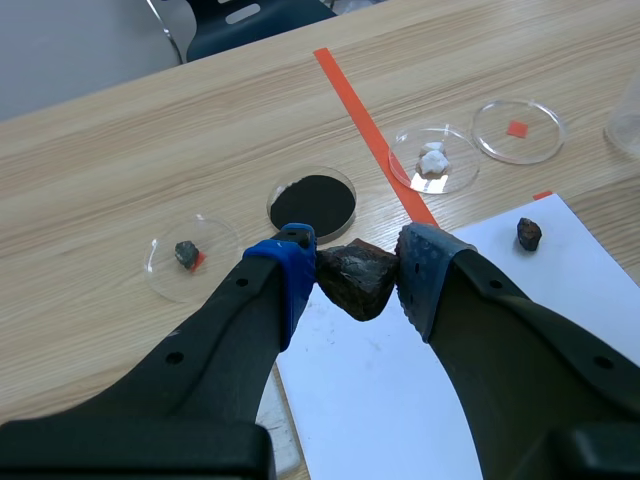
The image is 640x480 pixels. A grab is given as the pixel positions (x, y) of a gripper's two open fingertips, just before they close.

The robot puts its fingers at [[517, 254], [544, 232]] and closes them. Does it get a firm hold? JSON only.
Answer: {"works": true}

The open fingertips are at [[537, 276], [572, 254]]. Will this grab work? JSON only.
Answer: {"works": false, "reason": "misses"}

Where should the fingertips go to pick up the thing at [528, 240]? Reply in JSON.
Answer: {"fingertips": [[523, 212], [528, 263]]}

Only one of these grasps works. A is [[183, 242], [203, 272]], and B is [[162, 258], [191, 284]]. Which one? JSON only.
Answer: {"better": "A", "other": "slips"}

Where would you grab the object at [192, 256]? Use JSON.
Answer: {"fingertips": [[172, 272], [209, 245]]}

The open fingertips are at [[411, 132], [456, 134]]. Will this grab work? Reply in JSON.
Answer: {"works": false, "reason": "misses"}

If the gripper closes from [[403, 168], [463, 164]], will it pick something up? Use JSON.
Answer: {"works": true}

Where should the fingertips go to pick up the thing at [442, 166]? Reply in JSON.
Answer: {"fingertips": [[402, 155], [463, 169]]}

